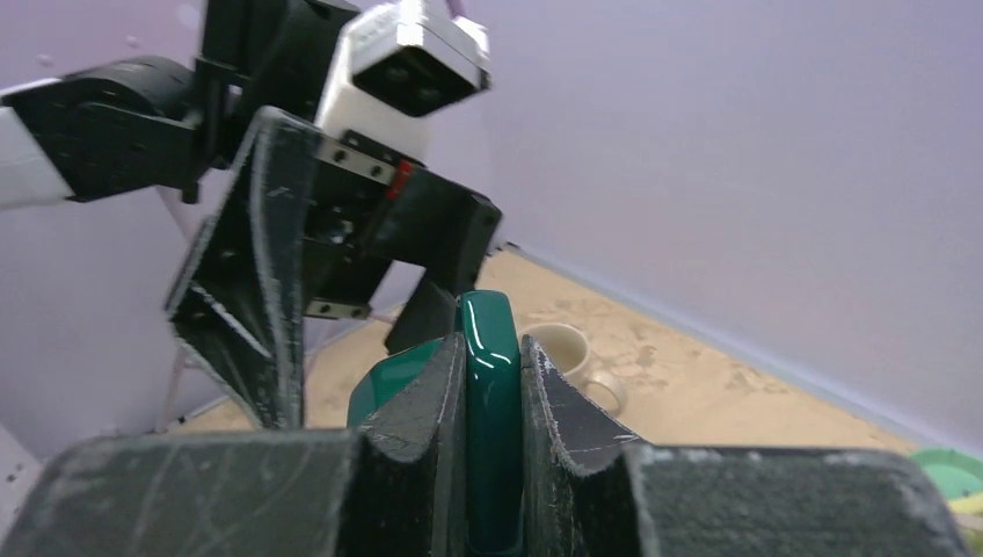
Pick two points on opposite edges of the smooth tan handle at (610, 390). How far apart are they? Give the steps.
Physical span ≈ 4.7 cm
Edges: (595, 372), (624, 406)
Apparent span = √((624 − 595)² + (406 − 372)²) = 45 px
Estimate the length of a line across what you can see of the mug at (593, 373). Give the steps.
Physical span ≈ 13.3 cm
Edges: (538, 323), (626, 403)
Apparent span = √((626 − 538)² + (403 − 323)²) = 119 px
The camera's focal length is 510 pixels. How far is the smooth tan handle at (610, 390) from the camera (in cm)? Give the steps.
Depth = focal length × physical span / apparent span = 510 × 4.7 / 45 = 53.3 cm
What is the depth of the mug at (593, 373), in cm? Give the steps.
Depth = focal length × physical span / apparent span = 510 × 13.3 / 119 = 57.0 cm
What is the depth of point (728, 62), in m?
0.567
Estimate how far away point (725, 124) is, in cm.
60.2
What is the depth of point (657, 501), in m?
0.032
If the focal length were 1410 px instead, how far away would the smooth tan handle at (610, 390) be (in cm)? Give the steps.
Depth = focal length × physical span / apparent span = 1410 × 4.7 / 45 = 147.3 cm
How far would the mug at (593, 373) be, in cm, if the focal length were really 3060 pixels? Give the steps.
Depth = focal length × physical span / apparent span = 3060 × 13.3 / 119 = 342.0 cm
